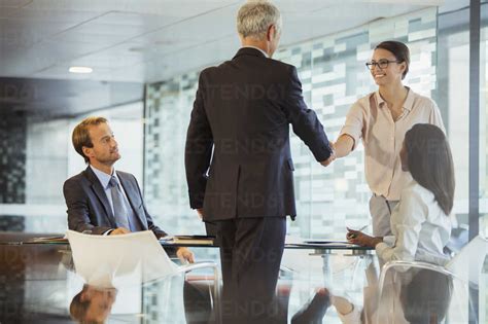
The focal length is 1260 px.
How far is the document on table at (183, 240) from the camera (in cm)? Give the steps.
Edge pixels: (159, 239), (213, 239)
Real span ≈ 25.3 cm
Span in pixels = 213 − 159 = 54 px
Distance = focal length × real span / span in pixels = 1260 × 25.3 / 54 = 590.3 cm
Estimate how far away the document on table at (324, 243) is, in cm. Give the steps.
Edge pixels: (285, 242), (356, 247)
Real span ≈ 32.1 cm
Span in pixels = √((356 − 285)² + (247 − 242)²) = 71 px
Distance = focal length × real span / span in pixels = 1260 × 32.1 / 71 = 569.7 cm
